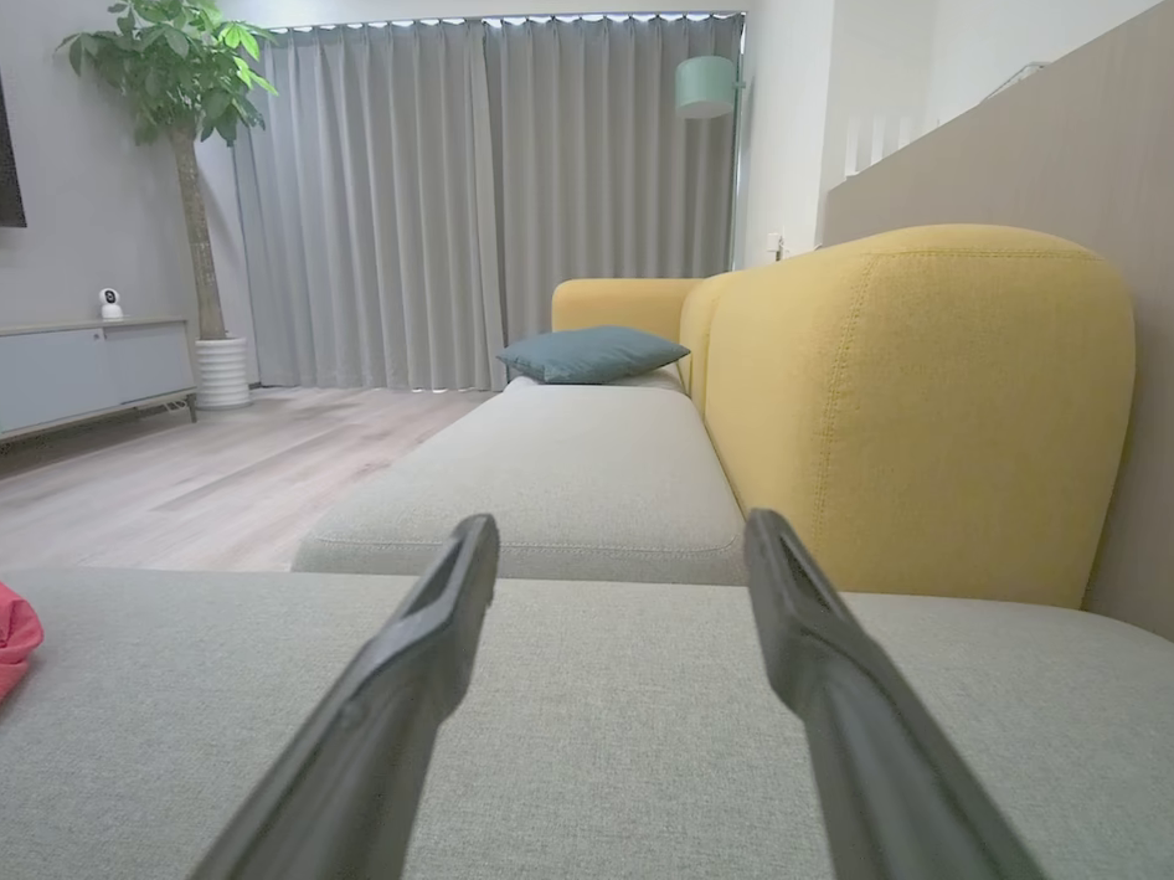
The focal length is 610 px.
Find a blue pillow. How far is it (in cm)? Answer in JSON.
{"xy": [603, 354], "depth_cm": 179.8}
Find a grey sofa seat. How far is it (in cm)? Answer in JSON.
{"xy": [570, 459], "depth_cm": 90.9}
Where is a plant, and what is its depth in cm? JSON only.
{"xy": [168, 58], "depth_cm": 270.8}
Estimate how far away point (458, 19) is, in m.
3.335
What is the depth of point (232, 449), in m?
2.404
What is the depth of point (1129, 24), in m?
0.588
